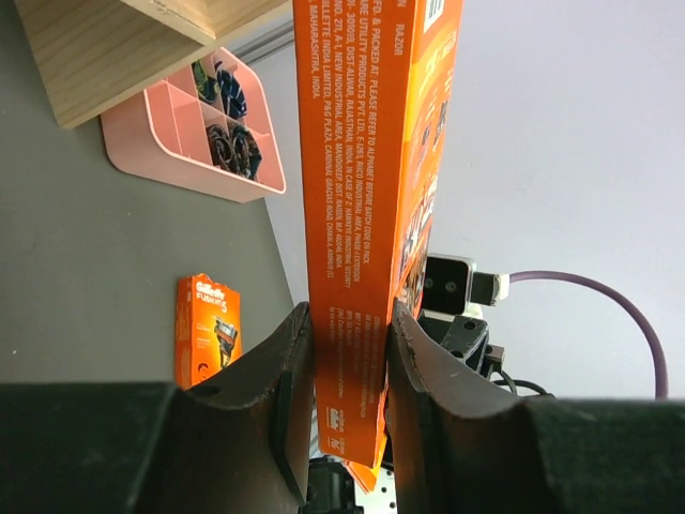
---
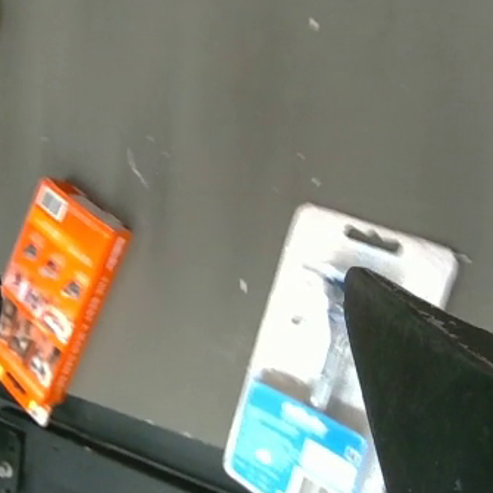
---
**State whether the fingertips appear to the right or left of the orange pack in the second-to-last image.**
Right.

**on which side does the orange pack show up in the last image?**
Left.

